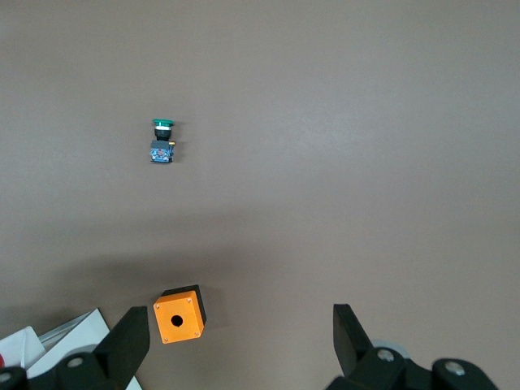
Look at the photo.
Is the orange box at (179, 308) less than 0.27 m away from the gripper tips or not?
no
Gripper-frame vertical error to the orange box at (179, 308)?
0.188 m down
